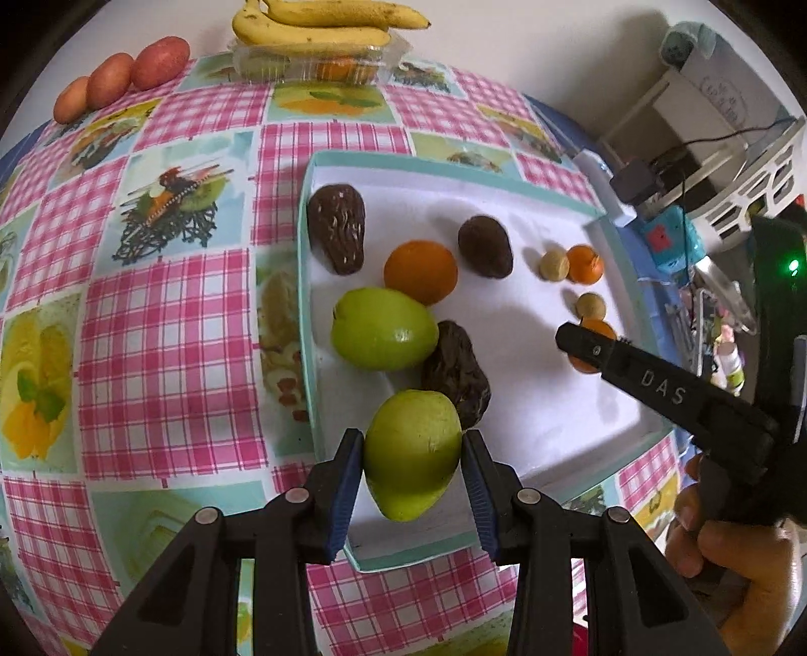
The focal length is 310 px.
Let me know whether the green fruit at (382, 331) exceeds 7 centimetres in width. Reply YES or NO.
NO.

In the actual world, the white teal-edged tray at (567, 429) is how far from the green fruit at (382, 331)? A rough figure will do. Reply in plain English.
Best guess: 15 centimetres.

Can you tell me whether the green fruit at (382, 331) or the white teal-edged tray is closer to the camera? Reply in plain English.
It's the green fruit.

